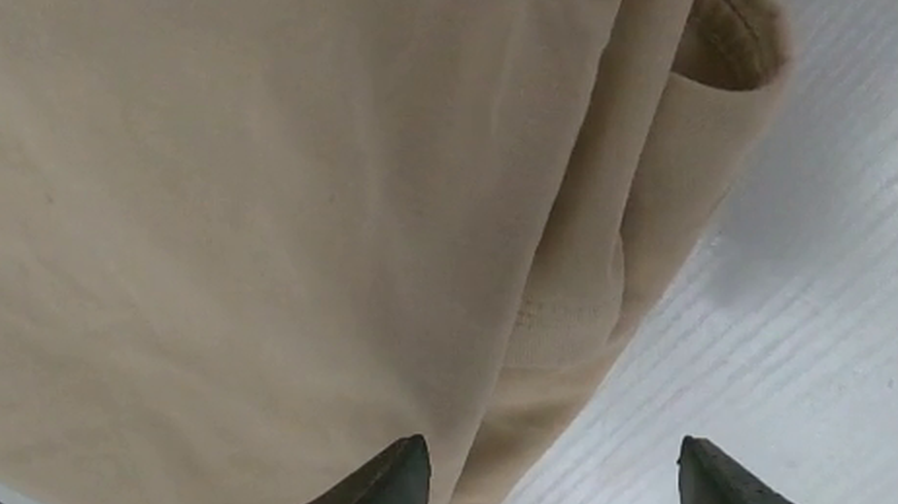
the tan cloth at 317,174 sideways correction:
5cm to the left
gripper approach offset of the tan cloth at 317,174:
4cm
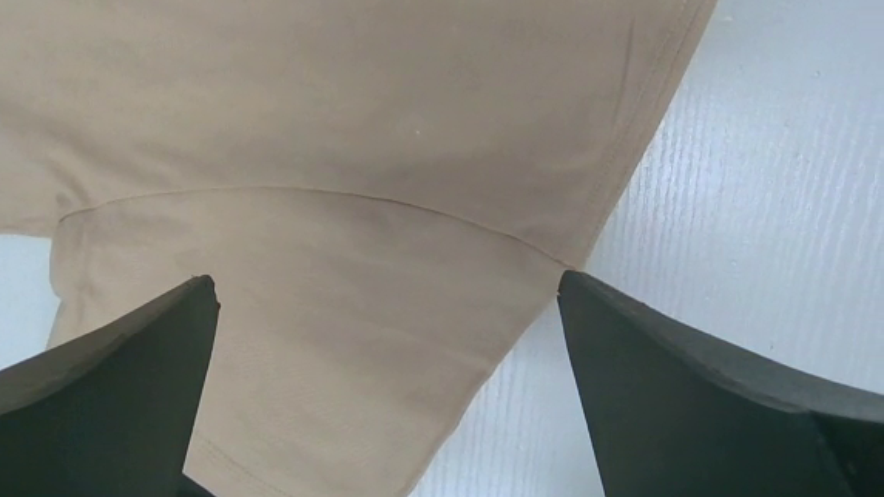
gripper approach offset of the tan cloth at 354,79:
12cm
